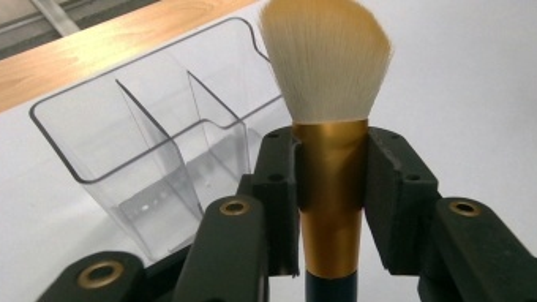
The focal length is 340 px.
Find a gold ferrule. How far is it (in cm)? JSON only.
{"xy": [332, 151], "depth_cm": 10.2}
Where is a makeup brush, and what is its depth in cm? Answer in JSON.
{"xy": [324, 35], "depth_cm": 9.2}
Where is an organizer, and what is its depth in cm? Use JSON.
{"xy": [153, 130], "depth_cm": 18.1}
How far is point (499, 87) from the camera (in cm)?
35.7
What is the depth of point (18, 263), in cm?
22.6
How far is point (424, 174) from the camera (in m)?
0.085
